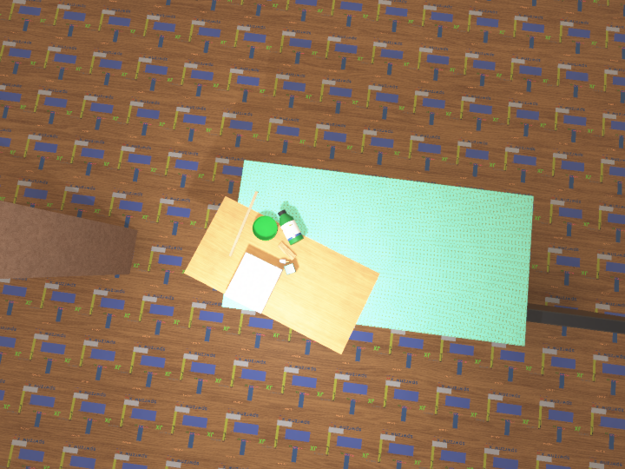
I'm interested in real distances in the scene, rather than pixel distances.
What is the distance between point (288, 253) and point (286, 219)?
12.3 cm.
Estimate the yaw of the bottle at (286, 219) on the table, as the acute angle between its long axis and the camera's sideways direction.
62 degrees.
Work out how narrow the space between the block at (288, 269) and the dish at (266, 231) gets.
10.6 cm.
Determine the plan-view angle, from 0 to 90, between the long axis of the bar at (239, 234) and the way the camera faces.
22 degrees.
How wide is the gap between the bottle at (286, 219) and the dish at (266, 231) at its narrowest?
0.9 cm.
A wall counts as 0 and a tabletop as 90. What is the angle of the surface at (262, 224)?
89 degrees.
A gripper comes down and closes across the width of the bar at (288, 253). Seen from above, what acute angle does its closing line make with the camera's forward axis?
43 degrees.
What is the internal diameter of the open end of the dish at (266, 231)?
8.6 cm.
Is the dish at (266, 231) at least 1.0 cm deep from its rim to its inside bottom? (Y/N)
Y.
